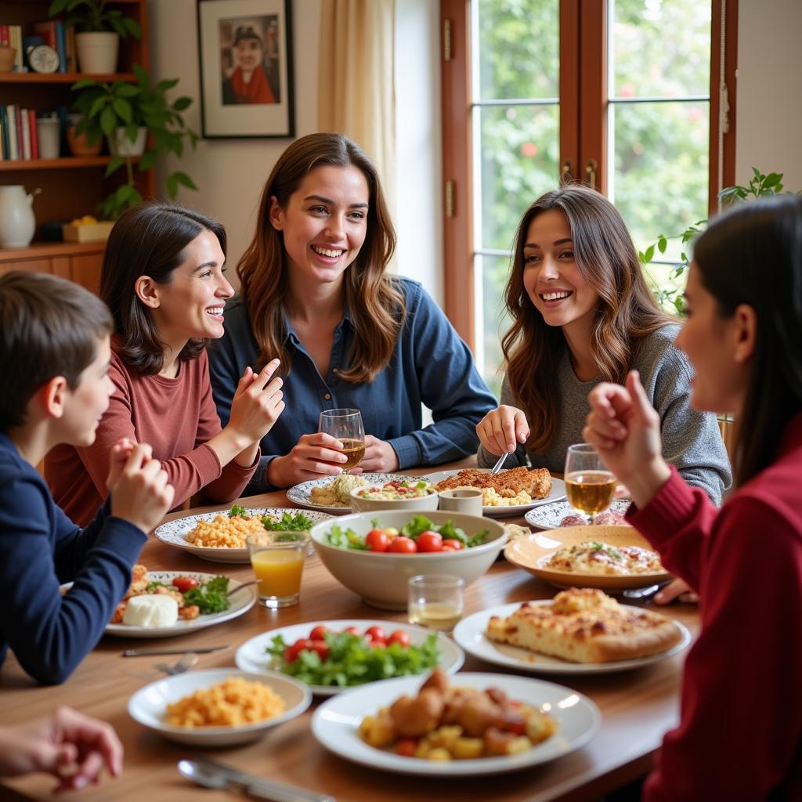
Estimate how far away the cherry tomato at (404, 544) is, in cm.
171.0
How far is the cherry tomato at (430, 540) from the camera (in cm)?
171.3
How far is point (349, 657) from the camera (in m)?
1.559
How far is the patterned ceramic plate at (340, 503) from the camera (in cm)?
248.0
